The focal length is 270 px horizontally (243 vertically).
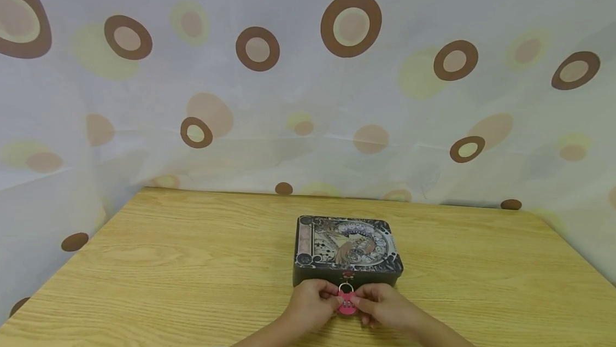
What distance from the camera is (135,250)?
510mm

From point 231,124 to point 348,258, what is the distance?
14.06 inches

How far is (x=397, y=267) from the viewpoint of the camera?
0.429 metres

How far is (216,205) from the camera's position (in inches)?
25.42

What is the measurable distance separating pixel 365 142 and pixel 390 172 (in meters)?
0.109

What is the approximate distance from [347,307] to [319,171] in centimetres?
32.7

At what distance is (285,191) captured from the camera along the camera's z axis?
0.675 meters

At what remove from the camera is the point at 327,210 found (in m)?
0.651

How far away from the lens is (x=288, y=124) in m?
0.560

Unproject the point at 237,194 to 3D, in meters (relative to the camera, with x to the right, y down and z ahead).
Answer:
(-0.179, 0.059, 0.686)

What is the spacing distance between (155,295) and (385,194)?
53.1 cm

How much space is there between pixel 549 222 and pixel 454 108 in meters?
0.411

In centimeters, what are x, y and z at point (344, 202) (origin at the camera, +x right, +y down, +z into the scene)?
(9.1, 8.1, 68.6)

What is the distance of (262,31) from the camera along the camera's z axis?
1.421ft

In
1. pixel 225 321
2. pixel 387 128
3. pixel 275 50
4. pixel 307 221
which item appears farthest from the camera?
pixel 387 128

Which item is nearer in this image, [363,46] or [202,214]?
[363,46]

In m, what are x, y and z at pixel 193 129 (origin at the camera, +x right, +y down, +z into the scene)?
(-0.235, -0.101, 0.553)

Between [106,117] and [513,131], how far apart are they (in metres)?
0.823

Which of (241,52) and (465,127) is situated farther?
(465,127)

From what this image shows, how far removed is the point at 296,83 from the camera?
504mm

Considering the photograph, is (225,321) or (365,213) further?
(365,213)

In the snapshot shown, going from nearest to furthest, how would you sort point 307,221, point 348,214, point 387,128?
point 307,221 → point 387,128 → point 348,214

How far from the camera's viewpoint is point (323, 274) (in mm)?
422
